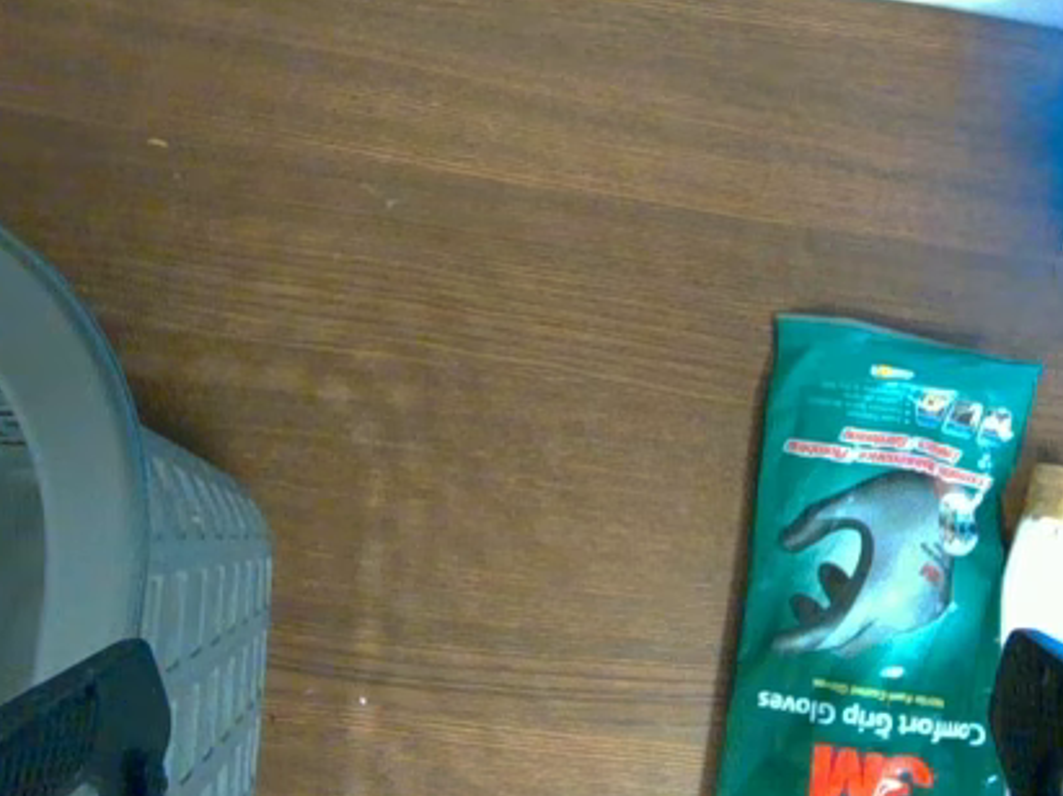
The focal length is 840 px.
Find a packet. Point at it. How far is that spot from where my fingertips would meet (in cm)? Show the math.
Where the fingertips would meet: at (576, 684), depth: about 9.5 cm
Packet: at (859, 768), depth: about 40.4 cm
Ahead = object depth - fingertip depth = 40.4 - 9.5 = 30.9 cm
Right of the fingertips: about 13.4 cm
Down from the fingertips: about 15.1 cm
Distance = sqrt(ahead^2 + right^2 + down^2) = sqrt(30.9^2 + 13.4^2 + 15.1^2) = 36.9 cm
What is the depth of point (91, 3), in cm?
45.7
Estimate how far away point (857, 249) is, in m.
0.47
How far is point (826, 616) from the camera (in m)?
0.42
